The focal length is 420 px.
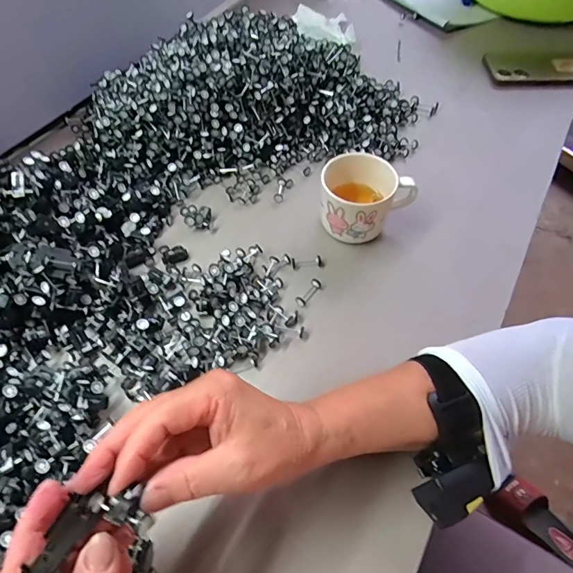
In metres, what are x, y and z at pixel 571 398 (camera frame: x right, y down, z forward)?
(0.196, 0.077, 0.291)

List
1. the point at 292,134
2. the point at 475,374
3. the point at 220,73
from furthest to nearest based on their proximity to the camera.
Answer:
the point at 292,134, the point at 220,73, the point at 475,374

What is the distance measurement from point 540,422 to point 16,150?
0.643m

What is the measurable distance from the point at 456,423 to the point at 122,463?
21.3 cm

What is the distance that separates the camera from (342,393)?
29.3cm

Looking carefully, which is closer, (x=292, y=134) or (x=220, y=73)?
(x=220, y=73)

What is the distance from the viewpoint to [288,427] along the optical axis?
253 millimetres

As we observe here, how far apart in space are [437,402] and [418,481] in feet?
0.217

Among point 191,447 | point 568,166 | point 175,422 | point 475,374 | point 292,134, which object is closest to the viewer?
point 175,422

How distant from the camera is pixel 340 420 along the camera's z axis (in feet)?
0.886

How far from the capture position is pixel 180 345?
37.7cm

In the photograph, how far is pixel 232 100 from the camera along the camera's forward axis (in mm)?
483

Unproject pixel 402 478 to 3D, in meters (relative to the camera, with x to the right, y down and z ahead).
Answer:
(0.084, 0.140, 0.308)

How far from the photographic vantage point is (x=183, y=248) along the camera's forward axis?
43.6 cm

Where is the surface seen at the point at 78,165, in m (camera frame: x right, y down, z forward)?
(-0.230, -0.134, 0.468)

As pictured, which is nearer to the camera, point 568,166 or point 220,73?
point 220,73

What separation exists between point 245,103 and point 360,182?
6.57 inches

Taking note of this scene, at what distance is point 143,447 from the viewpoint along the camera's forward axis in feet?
0.747

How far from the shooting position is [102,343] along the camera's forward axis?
15.01 inches

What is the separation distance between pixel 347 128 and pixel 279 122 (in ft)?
0.277

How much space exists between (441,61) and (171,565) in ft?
2.255

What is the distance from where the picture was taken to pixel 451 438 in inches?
11.36

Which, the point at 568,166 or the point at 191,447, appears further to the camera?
the point at 568,166
